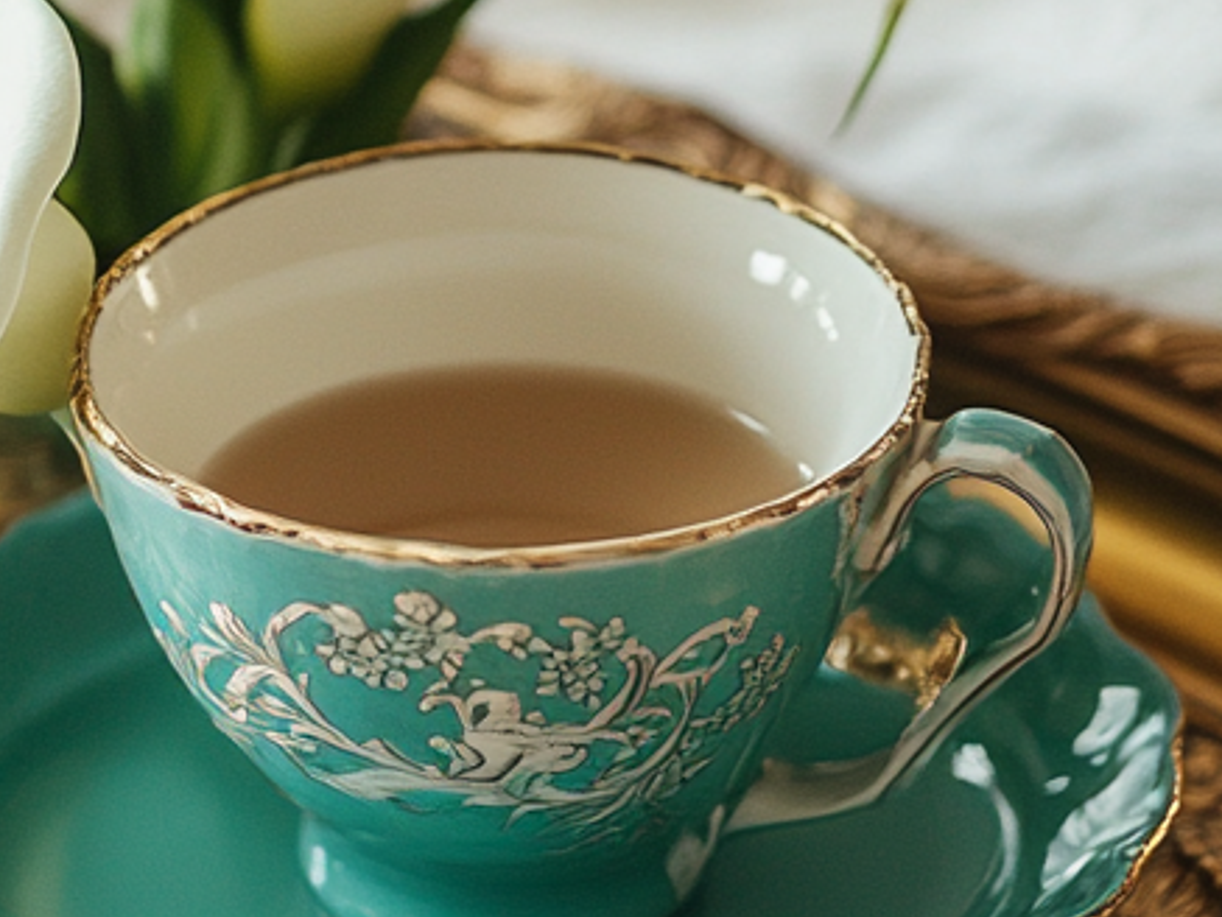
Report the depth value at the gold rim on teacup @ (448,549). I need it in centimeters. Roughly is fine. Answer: 50 centimeters
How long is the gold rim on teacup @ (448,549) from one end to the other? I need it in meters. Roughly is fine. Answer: 0.09 meters
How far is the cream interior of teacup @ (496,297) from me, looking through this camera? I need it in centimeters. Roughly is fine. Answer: 57 centimeters
